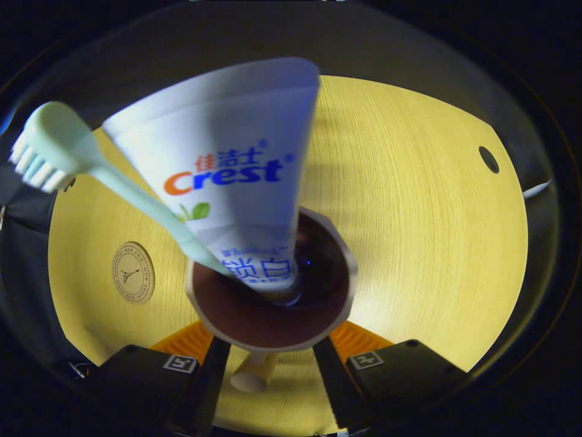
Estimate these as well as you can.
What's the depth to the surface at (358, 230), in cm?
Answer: 17.9 centimetres
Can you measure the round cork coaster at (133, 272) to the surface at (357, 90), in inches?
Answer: 16.9 inches
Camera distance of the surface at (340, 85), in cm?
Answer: 22.2 centimetres
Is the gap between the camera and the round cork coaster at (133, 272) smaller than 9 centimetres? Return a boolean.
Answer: false
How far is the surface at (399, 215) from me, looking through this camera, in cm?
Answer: 17.9 centimetres
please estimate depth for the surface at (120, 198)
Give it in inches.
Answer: 8.2 inches
